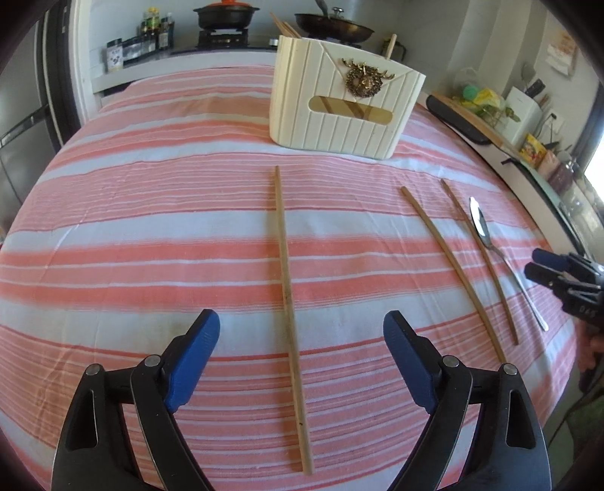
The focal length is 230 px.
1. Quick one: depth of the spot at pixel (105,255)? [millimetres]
approx. 126 mm
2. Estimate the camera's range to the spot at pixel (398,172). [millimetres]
approx. 250 mm
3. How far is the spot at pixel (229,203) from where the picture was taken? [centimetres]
approx. 17.4 cm
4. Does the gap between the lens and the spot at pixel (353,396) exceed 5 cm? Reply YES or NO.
YES
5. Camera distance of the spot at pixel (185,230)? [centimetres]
approx. 15.2 cm
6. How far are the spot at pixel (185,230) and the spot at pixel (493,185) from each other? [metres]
approx. 0.513 m
